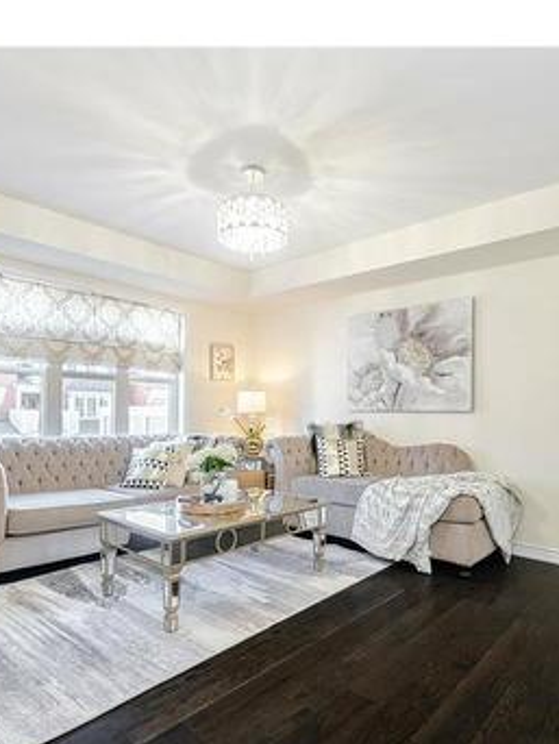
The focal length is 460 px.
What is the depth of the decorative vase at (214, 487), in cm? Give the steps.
Opposite edges: (217, 472), (212, 502)
True size: about 19.0 cm
Size in pixels = sqrt((217 - 212)^2 + (502 - 472)^2) = 30 px
Distance from the camera = focal length * true size / size in pixels = 460 * 19.0 / 30 = 291.3 cm
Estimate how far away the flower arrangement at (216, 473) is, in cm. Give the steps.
Opposite edges: (213, 444), (213, 502)
True size: about 35.7 cm
Size in pixels = 502 - 444 = 58 px
Distance from the camera = focal length * true size / size in pixels = 460 * 35.7 / 58 = 283.1 cm
